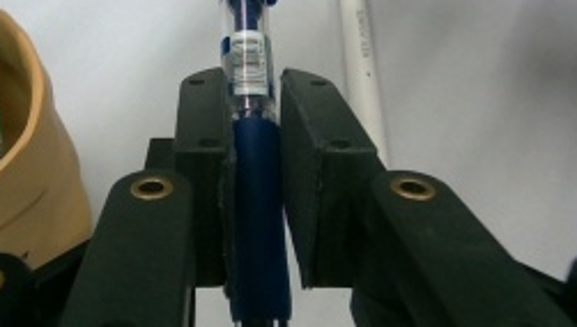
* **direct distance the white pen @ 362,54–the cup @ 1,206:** 16 cm.
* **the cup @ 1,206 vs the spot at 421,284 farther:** The cup @ 1,206.
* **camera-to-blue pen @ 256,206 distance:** 9 cm.
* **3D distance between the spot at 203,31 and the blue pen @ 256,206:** 16 cm.
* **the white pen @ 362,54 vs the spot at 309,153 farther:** The white pen @ 362,54.
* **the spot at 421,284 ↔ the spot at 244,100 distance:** 5 cm.
